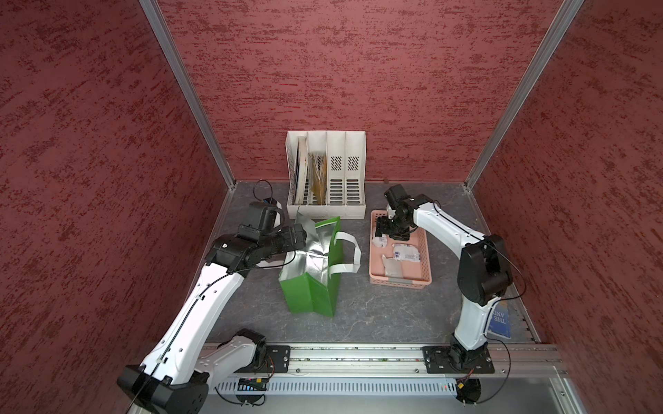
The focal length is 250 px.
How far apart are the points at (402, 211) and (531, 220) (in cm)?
53.4
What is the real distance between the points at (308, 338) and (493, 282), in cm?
56.5
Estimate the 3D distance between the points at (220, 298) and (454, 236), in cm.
48.7
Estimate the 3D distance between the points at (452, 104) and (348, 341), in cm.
92.8
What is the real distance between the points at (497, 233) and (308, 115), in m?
0.935
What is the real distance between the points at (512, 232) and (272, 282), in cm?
93.7
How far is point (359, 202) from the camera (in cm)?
115.5
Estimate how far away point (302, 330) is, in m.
0.811
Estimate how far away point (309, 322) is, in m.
0.826
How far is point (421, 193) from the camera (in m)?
1.202
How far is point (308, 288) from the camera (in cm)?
73.4
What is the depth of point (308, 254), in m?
0.972
